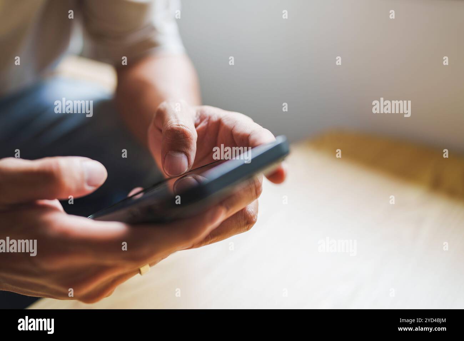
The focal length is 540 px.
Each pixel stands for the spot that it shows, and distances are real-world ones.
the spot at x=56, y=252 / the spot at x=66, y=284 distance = 38 mm
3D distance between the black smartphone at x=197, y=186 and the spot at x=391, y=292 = 239 mm
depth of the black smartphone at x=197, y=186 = 324 mm
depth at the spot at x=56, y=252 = 360 mm
